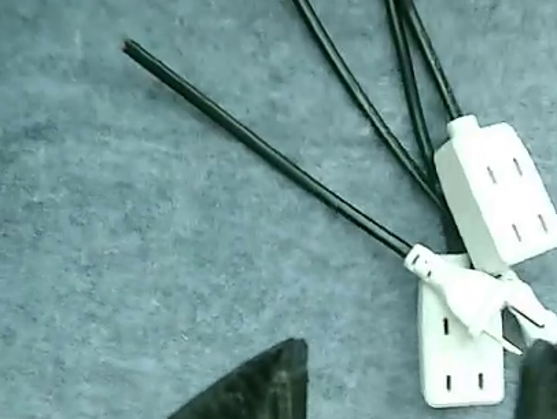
Input: Would you mind estimating how wide the white plug seen at [497, 198] is?
Output: That'd be about 3.3 centimeters.
Input: How much does the white plug seen at [497, 198] measure along its longest side?
Output: I'd say 5.6 centimeters.
